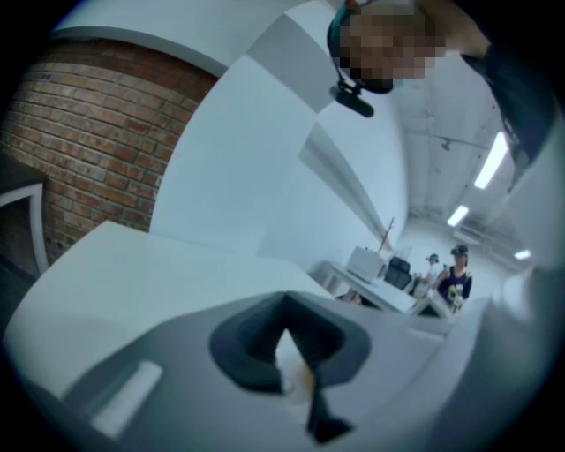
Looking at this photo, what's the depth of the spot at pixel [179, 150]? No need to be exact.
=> 299 millimetres
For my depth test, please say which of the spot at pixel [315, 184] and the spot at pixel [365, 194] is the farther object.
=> The spot at pixel [365, 194]
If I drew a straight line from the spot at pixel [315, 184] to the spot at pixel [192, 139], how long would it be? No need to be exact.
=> 739 millimetres
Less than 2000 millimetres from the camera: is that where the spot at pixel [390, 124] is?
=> Yes
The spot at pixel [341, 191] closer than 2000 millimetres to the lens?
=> Yes
